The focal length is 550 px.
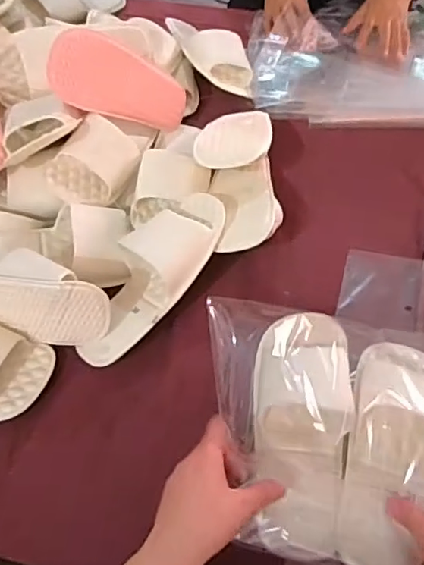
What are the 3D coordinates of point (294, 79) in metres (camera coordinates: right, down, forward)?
(0.144, -0.352, 0.919)

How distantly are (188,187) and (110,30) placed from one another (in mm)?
263

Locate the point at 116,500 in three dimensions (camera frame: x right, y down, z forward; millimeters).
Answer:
(-95, 217, 565)

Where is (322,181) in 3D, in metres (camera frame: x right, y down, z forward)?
(0.164, -0.150, 0.793)

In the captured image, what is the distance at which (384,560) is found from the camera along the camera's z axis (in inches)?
19.39

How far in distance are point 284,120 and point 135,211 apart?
0.30 meters

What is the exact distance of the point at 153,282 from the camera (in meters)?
0.65

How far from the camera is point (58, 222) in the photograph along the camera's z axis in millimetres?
711

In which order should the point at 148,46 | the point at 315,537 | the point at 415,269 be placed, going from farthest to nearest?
the point at 148,46 → the point at 415,269 → the point at 315,537

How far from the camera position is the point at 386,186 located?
78.3 centimetres

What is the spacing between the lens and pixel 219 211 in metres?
0.65

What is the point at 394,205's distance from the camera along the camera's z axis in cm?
75.4

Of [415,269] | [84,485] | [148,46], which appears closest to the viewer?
[84,485]

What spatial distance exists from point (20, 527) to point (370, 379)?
0.38 metres

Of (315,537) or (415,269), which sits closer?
(315,537)

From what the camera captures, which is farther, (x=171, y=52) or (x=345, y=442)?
(x=171, y=52)

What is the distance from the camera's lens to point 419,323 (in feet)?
2.11

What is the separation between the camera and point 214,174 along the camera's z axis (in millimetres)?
788

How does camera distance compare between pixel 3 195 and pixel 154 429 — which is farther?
pixel 3 195

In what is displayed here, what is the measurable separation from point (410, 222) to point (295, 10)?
1.747 feet

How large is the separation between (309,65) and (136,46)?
1.006 feet

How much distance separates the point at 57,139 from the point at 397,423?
52.8cm

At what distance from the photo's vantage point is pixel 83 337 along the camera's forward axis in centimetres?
61.9
